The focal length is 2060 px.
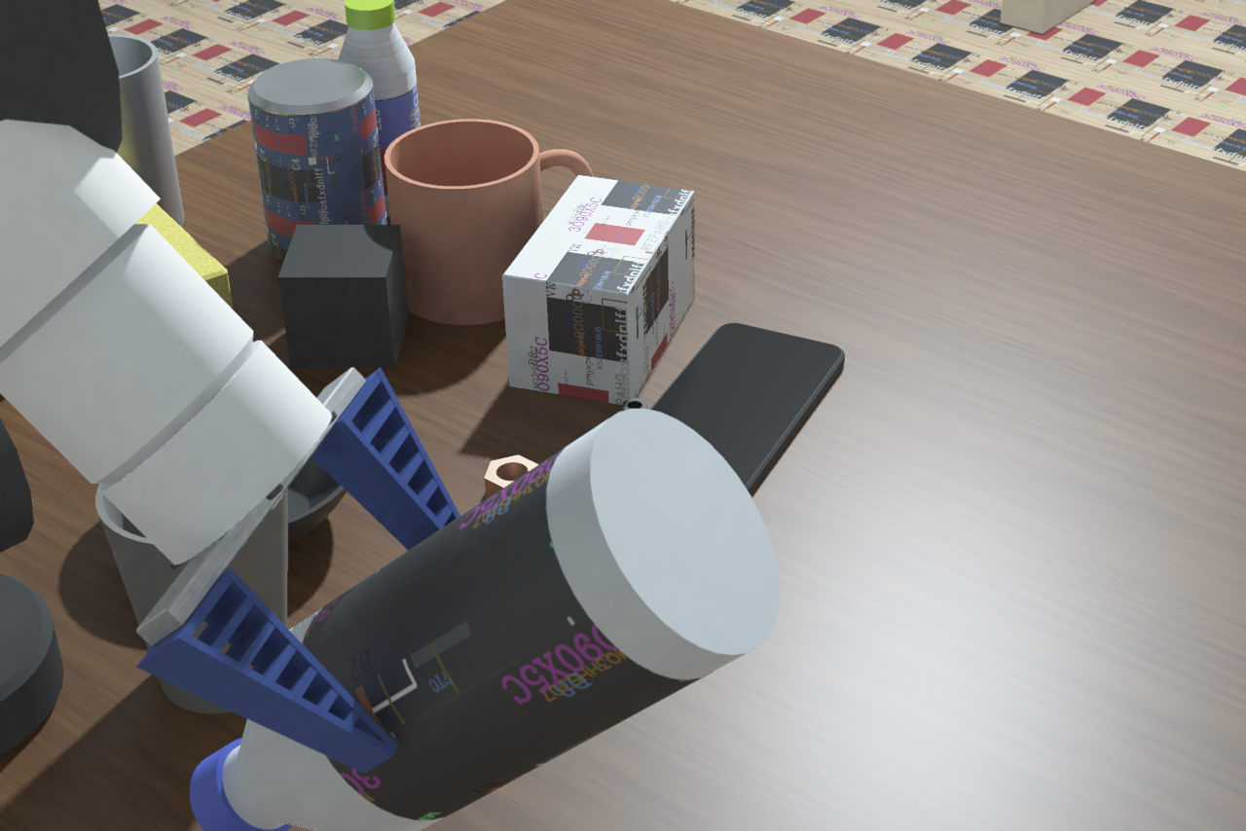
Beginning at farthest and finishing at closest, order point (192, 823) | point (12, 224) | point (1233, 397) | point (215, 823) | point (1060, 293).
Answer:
point (1060, 293)
point (1233, 397)
point (192, 823)
point (215, 823)
point (12, 224)

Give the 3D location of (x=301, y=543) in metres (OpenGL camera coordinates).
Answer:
(-0.161, -0.064, -1.030)

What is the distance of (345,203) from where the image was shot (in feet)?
4.045

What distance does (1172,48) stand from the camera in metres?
3.134

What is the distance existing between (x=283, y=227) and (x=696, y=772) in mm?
503

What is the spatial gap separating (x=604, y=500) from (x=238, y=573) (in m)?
0.432

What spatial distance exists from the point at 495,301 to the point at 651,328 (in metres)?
0.107

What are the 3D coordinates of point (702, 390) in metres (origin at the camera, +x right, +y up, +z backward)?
(0.043, 0.013, -1.121)

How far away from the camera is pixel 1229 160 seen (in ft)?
9.267

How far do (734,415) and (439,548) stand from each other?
595 mm

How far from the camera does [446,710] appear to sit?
509mm

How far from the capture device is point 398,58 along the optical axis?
49.77 inches

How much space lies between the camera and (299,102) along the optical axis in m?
1.199

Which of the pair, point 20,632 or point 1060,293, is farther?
point 1060,293

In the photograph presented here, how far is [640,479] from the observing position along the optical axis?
495mm

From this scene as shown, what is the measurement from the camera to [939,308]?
3.943ft

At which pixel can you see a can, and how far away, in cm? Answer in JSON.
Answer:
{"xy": [315, 147], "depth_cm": 120.7}

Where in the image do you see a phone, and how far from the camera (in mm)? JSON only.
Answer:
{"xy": [751, 393], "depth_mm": 1118}

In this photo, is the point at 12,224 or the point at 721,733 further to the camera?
the point at 721,733
